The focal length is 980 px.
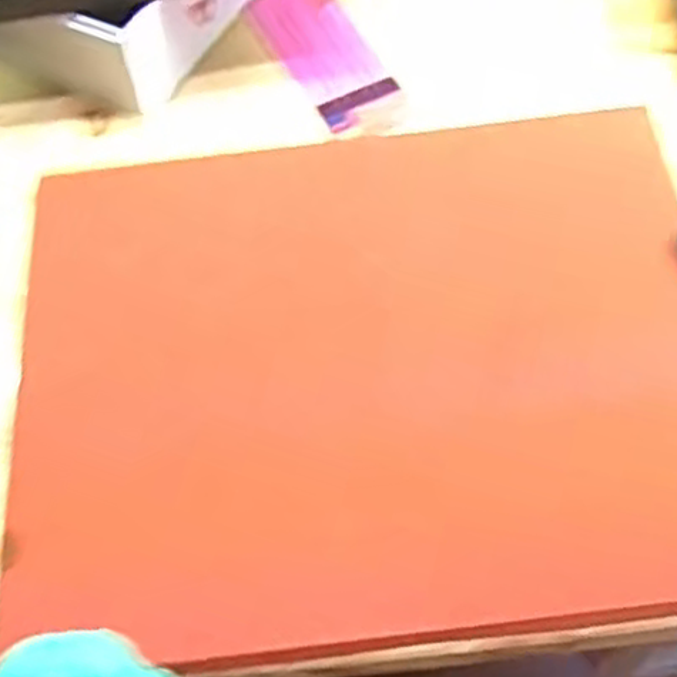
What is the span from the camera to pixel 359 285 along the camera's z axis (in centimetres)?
34.9

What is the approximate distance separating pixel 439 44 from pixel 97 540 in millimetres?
253

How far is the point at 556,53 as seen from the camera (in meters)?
0.414

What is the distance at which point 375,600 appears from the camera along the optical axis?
30.0 centimetres

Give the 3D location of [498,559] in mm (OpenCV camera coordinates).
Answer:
(50, 69, 308)

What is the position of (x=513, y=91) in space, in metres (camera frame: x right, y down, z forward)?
(0.073, -0.103, 0.406)

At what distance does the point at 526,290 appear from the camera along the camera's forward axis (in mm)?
348

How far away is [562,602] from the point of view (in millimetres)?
300

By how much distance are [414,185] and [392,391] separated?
9.2 centimetres

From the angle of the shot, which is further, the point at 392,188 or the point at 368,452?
the point at 392,188

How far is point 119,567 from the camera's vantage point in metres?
0.305

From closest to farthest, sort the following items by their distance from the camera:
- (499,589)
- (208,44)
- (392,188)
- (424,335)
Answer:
(499,589)
(424,335)
(392,188)
(208,44)

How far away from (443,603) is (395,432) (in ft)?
0.185

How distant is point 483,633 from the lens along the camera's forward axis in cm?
29.7

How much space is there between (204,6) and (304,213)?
10.9 centimetres

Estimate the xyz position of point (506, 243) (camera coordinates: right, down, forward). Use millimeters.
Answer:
(62, -35, 360)

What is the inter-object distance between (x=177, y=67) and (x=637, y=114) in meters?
0.191

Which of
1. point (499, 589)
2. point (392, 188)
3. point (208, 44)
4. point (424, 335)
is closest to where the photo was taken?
point (499, 589)

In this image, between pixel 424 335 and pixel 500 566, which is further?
pixel 424 335

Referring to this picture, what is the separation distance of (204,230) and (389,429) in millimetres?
106

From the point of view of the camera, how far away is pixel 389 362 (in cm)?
33.4

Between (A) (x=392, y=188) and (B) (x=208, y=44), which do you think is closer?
(A) (x=392, y=188)

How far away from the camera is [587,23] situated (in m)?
0.420
